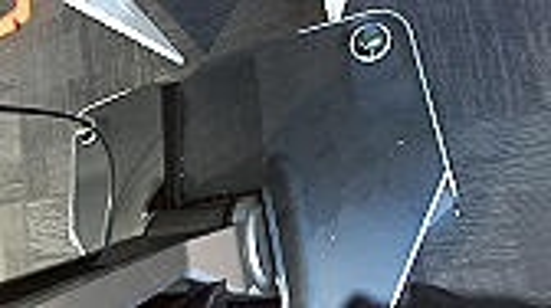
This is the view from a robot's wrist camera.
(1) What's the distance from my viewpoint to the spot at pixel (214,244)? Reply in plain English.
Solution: The distance between the lens and the spot at pixel (214,244) is 11.8 in.
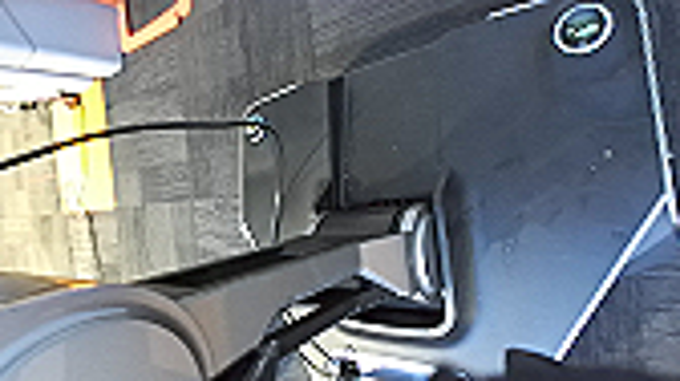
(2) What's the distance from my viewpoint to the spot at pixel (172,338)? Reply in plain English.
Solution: The distance between the lens and the spot at pixel (172,338) is 7.6 in.
